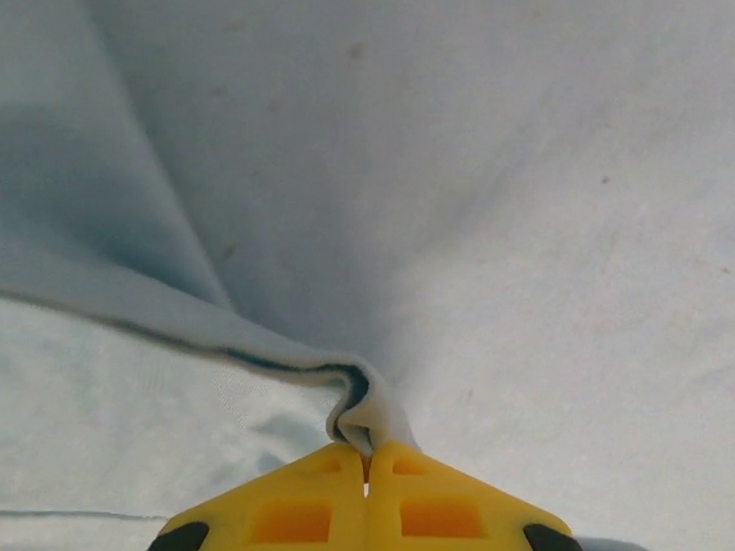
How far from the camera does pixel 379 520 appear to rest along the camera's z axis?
0.06 m

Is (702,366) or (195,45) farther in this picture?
(702,366)

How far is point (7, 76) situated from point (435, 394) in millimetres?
129

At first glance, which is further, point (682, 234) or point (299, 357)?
point (682, 234)

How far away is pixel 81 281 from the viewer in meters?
0.11

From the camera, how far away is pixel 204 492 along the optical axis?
0.14 meters

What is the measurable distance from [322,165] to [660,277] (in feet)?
0.36

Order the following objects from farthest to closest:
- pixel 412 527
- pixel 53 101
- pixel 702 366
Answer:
pixel 702 366
pixel 53 101
pixel 412 527

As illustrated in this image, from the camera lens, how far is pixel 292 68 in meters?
0.11

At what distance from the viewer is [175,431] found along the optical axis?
5.17 inches

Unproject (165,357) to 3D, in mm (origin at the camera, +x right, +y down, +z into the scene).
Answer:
(-50, 20, 122)

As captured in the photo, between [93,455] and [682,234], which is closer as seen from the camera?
[93,455]

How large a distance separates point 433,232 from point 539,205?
30mm

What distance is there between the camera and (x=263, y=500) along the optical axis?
7.0cm

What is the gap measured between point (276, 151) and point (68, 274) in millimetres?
53

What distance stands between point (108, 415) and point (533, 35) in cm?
13.7

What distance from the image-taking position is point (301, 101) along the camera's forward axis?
0.11m

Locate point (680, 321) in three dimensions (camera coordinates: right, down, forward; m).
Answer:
(0.102, 0.015, 0.166)

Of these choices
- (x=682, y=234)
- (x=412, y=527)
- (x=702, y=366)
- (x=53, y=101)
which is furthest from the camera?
(x=702, y=366)

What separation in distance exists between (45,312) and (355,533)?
8.9cm

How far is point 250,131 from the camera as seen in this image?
4.26 inches

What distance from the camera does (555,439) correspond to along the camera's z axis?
0.17 m

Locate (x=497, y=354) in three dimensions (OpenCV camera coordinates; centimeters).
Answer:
(3.9, 2.4, 15.1)
